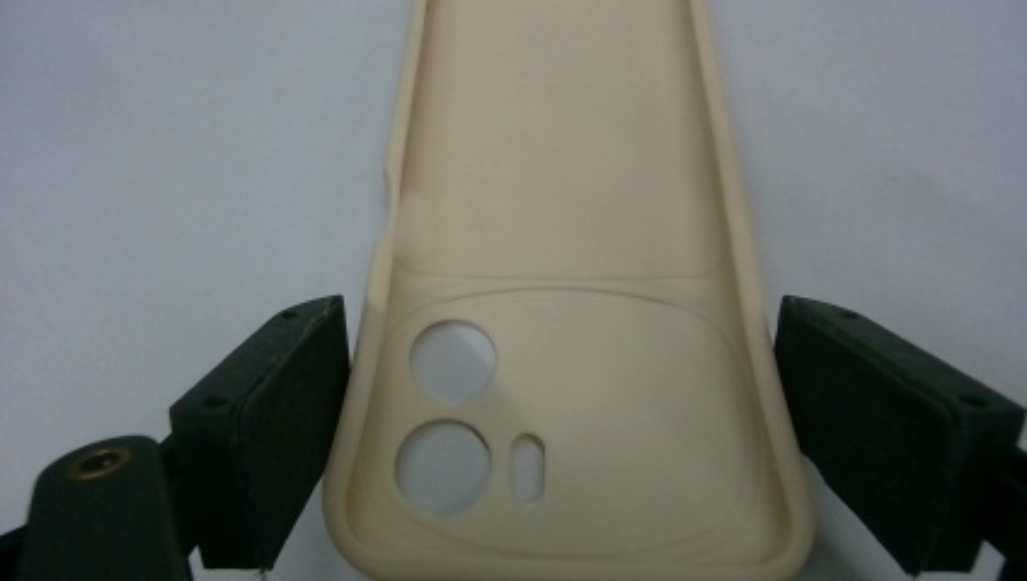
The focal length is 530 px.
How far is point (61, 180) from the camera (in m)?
0.140
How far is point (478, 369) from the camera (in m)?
0.095
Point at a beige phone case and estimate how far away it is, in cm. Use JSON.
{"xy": [570, 301], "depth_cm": 10.0}
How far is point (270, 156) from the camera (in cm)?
14.0
